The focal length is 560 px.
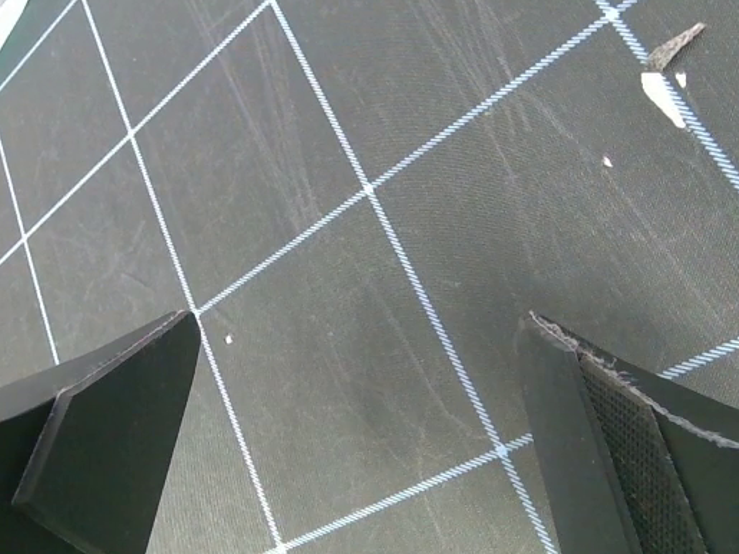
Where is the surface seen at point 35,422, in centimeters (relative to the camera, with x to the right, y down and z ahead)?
(-4.6, 2.0, 7.7)

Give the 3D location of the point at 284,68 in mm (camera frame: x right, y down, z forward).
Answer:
(-38, -94, 249)

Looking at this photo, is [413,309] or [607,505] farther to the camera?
[413,309]

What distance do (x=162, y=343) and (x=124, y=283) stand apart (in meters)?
0.18

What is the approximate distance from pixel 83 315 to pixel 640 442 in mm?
292

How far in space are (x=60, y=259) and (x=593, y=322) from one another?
11.12 inches

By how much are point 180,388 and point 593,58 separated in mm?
165

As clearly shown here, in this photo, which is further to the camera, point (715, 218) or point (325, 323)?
point (325, 323)

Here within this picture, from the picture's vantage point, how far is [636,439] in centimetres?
8.6

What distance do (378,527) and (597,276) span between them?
0.396ft

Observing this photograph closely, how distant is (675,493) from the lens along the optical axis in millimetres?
75

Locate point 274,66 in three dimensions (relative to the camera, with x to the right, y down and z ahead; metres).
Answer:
(-0.043, -0.095, 0.252)

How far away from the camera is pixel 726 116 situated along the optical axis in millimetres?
167

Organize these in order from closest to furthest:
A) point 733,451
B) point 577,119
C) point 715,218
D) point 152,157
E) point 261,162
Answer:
1. point 733,451
2. point 715,218
3. point 577,119
4. point 261,162
5. point 152,157

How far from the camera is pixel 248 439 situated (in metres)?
0.24

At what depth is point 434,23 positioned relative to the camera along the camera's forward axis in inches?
8.49

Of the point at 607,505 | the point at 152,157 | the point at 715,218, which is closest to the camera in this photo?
the point at 607,505

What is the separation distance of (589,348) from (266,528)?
0.17m

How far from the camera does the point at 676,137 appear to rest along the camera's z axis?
173 mm

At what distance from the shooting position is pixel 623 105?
181 mm

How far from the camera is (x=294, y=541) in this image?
22.7cm

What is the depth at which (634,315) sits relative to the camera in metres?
0.17

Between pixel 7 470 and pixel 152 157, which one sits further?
pixel 152 157
